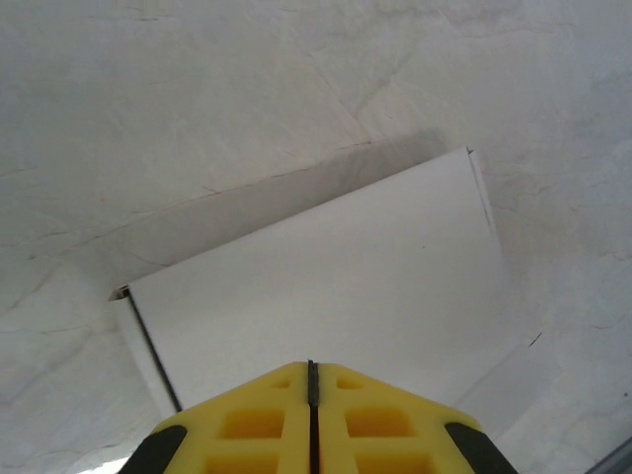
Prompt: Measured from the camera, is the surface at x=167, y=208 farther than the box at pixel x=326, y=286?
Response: No

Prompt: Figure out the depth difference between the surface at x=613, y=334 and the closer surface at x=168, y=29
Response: Approximately 19.0 centimeters

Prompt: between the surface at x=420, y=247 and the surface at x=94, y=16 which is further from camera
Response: The surface at x=420, y=247

